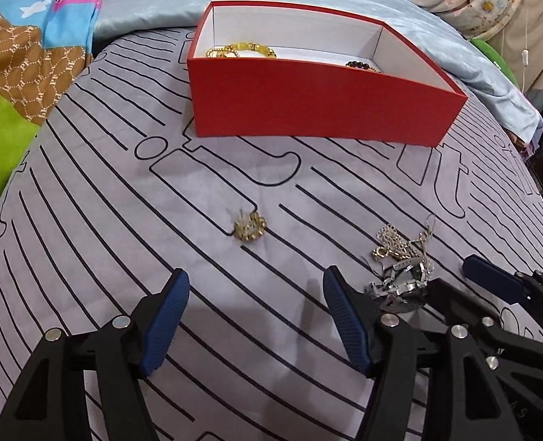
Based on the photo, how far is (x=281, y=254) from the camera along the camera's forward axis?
14.6 cm

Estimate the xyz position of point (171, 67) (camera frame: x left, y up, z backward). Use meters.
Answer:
(0.108, 0.167, -0.226)

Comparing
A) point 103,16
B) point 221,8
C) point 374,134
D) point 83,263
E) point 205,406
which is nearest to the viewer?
point 205,406

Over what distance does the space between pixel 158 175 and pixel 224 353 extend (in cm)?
12.0

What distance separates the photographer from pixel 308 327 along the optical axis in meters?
0.128

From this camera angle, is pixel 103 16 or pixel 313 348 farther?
pixel 103 16

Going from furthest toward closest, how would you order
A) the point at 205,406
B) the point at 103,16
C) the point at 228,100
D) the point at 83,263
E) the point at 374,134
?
the point at 103,16
the point at 374,134
the point at 228,100
the point at 83,263
the point at 205,406

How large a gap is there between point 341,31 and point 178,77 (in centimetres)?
21.7

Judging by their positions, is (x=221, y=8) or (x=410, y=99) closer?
(x=410, y=99)

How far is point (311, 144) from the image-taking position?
0.188 metres

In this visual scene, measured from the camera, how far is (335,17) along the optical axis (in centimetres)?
23.7

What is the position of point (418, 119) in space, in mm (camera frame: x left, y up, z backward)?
(-126, 82, -176)

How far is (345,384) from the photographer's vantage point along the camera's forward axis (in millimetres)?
113

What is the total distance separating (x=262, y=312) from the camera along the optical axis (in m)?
0.129

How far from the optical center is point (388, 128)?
186mm

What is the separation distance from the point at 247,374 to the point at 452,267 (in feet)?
0.516

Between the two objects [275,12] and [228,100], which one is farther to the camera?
[275,12]

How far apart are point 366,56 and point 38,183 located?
41.1 centimetres

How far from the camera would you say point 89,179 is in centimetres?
14.8

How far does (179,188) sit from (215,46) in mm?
224

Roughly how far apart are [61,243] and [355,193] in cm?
20.4

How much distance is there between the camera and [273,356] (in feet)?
0.388

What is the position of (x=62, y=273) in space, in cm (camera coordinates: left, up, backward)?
(12.8, -3.6, -11.6)
